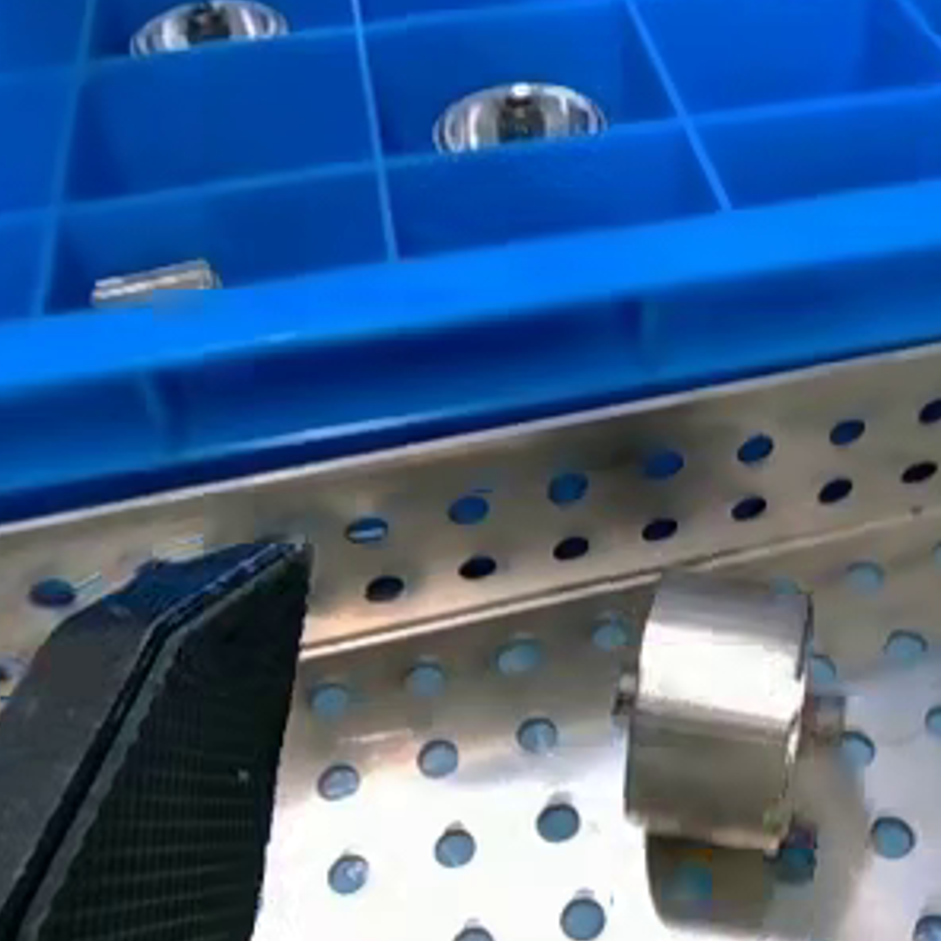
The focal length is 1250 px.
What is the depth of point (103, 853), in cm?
6.4
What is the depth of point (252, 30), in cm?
27.1
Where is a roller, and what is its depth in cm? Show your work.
Location: (720, 707)
Endpoints: (712, 842), (746, 584)
Span in pixels = √((746 − 712)² + (842 − 584)²) = 260 px
Actual span ≈ 3.4 cm
Distance = focal length × actual span / span in pixels = 1250 × 3.4 / 260 = 16.3 cm
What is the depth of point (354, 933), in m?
0.163
